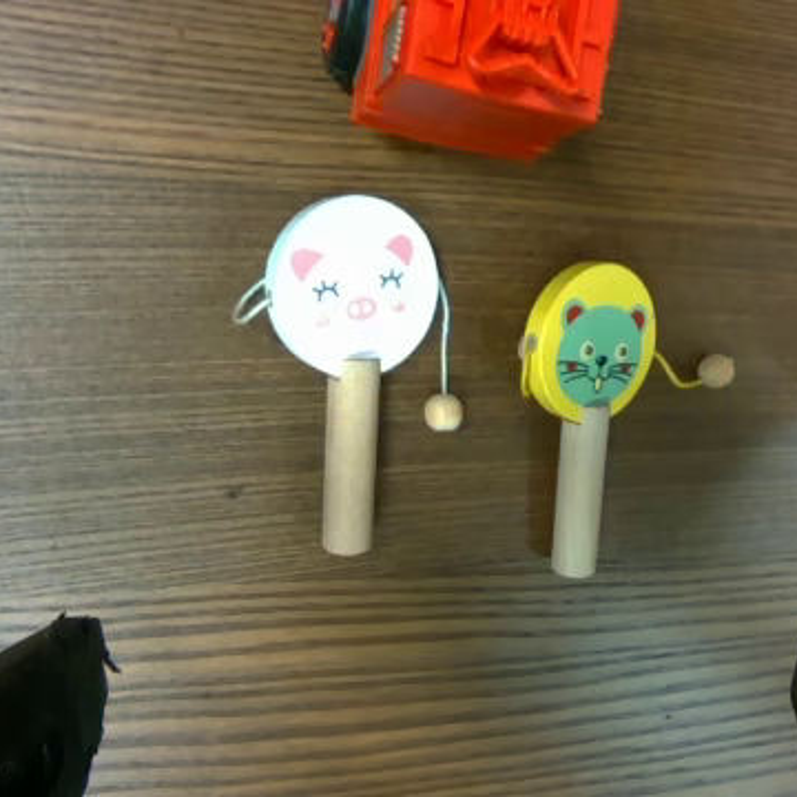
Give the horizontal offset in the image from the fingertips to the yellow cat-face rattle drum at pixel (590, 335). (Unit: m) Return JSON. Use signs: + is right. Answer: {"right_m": 0.041}
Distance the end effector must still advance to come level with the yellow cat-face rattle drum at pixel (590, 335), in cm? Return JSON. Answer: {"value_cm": 13.4}
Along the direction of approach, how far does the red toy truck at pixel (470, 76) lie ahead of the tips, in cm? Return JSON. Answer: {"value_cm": 9.3}
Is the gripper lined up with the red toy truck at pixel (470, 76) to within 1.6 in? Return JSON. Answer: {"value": false}
